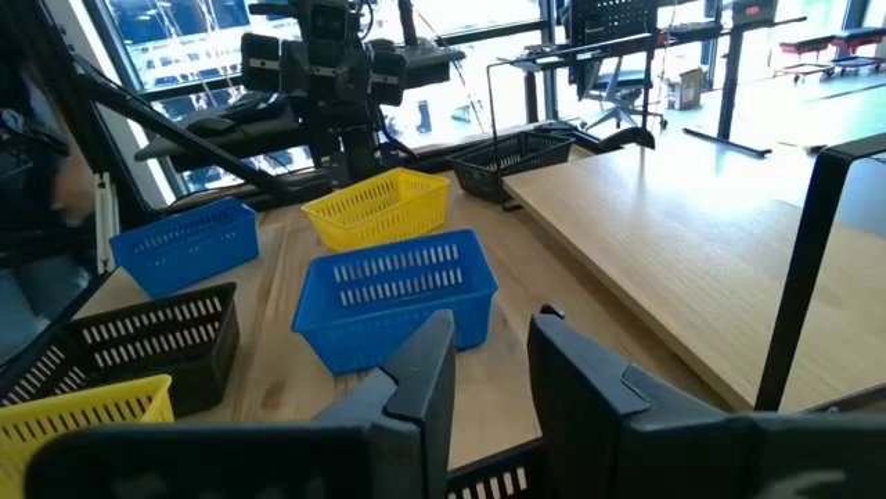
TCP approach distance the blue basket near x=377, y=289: 295 mm
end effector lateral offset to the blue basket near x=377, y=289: Left 82 mm
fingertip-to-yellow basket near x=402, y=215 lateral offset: Left 70 mm
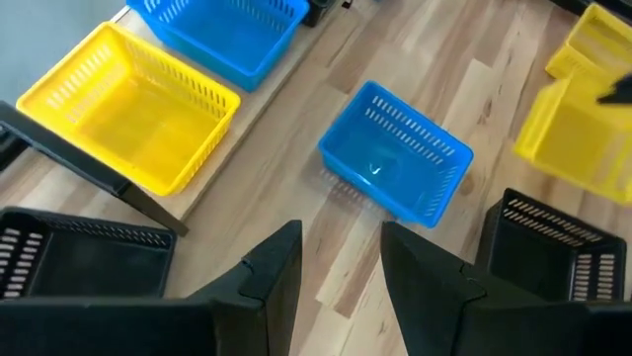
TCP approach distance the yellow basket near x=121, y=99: 260 mm
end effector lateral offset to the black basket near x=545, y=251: Right 289 mm
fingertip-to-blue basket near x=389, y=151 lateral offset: Right 83 mm
